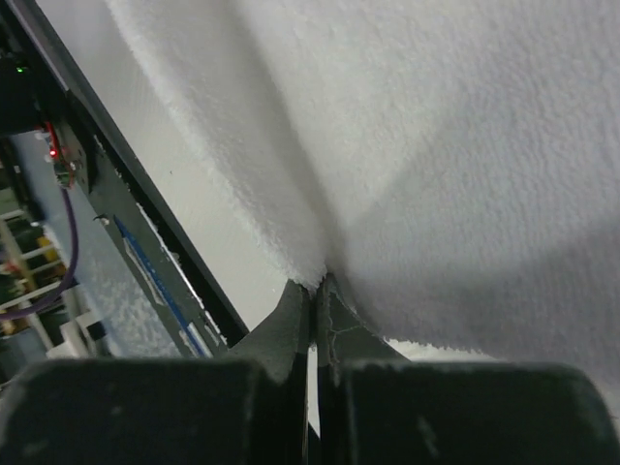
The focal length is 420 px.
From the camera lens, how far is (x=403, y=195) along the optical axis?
12.1 centimetres

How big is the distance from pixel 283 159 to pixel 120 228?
0.269m

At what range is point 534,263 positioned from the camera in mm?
99

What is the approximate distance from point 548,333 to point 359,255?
0.202ft

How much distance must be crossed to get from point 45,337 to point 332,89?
121.13 inches

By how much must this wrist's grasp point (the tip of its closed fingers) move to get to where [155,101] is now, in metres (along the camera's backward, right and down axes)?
(-0.075, -0.084, -0.087)

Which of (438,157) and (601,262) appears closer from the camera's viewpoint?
(601,262)

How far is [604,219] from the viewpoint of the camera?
0.084 metres

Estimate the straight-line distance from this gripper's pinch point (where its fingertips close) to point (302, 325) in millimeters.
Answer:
52

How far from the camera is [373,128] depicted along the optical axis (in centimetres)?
11.9

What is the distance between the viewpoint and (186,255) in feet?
0.985

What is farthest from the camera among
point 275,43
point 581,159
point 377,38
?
point 275,43

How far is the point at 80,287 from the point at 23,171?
217 mm

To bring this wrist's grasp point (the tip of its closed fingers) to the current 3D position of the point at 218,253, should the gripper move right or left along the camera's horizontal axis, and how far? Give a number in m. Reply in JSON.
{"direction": "left", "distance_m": 0.054}

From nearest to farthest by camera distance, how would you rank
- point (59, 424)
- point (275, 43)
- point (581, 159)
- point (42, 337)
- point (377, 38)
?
point (59, 424), point (581, 159), point (377, 38), point (275, 43), point (42, 337)

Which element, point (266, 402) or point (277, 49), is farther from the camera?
point (277, 49)

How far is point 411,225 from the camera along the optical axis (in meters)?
0.123

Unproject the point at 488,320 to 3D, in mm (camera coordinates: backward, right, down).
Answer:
(-116, 50, 24)

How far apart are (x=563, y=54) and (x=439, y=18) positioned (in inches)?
1.11

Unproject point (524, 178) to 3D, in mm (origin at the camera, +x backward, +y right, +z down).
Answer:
(-93, 48, -12)

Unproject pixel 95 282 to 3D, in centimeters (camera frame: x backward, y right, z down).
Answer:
(-61.0, -31.0, 7.2)

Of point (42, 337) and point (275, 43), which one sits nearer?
point (275, 43)

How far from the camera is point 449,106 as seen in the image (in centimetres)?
9.9

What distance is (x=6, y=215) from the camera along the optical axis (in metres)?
3.193

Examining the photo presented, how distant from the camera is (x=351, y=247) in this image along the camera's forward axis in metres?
0.145

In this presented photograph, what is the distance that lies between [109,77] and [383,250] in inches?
8.56

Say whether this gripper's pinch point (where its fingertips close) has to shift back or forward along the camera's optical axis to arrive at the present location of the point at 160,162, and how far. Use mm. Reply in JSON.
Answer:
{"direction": "forward", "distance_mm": 103}
